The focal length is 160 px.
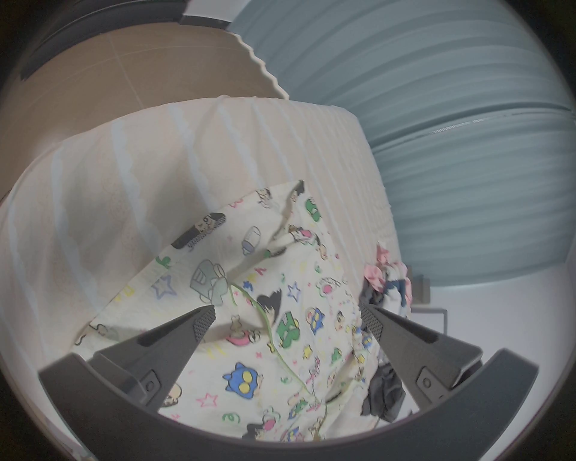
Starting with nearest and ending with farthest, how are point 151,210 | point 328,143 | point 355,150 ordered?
point 151,210
point 328,143
point 355,150

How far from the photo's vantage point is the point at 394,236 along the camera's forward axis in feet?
2.928

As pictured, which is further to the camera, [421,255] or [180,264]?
[421,255]

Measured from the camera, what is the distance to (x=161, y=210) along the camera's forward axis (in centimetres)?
12.4

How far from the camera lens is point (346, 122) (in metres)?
0.606

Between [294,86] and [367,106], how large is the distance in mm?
584

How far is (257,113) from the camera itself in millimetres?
238

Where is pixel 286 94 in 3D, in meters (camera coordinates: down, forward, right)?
(-1.100, 1.013, -0.003)

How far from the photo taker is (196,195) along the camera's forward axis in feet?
0.504

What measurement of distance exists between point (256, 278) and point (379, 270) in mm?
470

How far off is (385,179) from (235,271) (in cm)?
129.9

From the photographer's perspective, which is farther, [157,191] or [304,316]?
[304,316]

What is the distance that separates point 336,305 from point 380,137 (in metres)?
1.125

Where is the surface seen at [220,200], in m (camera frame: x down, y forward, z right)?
(-0.035, 0.174, -0.079)

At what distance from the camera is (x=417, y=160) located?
33.02 inches

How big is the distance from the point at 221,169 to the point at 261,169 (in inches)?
2.57

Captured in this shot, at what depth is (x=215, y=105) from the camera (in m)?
0.182

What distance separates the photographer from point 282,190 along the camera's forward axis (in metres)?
0.248

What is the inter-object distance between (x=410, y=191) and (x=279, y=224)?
1.274m

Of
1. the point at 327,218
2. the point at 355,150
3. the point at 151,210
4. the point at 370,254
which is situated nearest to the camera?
the point at 151,210

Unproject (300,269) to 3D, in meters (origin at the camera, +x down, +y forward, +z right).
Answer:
(0.059, 0.231, 0.020)

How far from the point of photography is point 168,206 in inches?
5.12

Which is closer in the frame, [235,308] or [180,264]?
[180,264]
